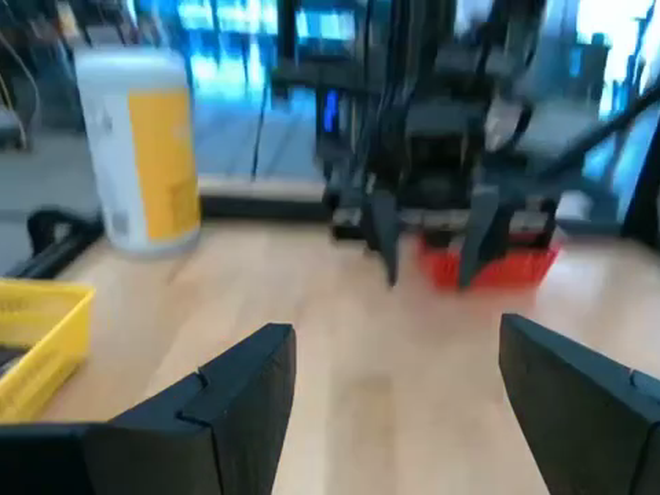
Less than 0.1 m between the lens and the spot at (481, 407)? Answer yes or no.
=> no
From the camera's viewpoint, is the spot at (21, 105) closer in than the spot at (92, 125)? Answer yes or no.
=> no
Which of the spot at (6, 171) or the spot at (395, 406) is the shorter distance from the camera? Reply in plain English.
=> Of the spot at (6, 171) and the spot at (395, 406), the shallower in depth is the spot at (395, 406).
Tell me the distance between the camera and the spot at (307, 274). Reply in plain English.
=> The distance from the camera to the spot at (307, 274) is 0.507 m.
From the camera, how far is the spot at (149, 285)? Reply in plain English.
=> Relative to the camera, the spot at (149, 285) sits at a depth of 0.480 m.
